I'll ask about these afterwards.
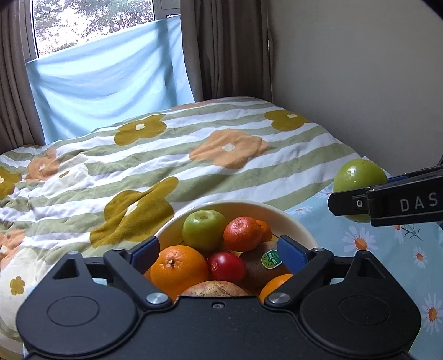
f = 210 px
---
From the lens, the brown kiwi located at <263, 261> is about 19 cm away.
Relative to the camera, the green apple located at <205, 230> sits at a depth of 22 cm.
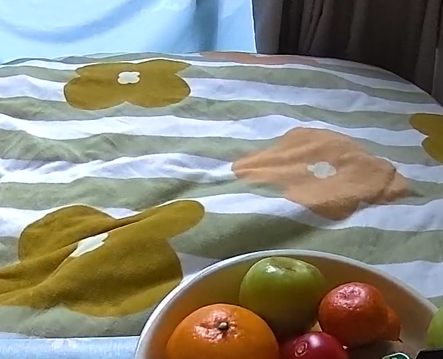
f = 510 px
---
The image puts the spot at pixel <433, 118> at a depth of 109 cm.
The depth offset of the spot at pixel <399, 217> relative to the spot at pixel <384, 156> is -16 cm.
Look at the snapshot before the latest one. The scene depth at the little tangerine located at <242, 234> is 20 cm.
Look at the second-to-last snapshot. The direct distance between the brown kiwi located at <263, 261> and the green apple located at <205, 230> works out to 7 cm.
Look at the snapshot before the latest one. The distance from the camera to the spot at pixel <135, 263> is 11 cm.
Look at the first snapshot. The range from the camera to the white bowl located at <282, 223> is 24 cm.
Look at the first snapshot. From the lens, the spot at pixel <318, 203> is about 30 cm away.
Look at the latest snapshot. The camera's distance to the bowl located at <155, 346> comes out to 26 cm.
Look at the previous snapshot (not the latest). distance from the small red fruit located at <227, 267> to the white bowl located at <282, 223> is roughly 10 cm
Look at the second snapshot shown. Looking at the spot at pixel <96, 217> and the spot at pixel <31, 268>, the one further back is the spot at pixel <96, 217>.
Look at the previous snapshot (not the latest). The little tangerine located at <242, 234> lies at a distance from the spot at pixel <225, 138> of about 65 cm.
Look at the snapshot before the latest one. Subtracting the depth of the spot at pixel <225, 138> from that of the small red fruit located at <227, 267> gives -62 cm.
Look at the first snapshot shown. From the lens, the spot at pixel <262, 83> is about 126 cm away.
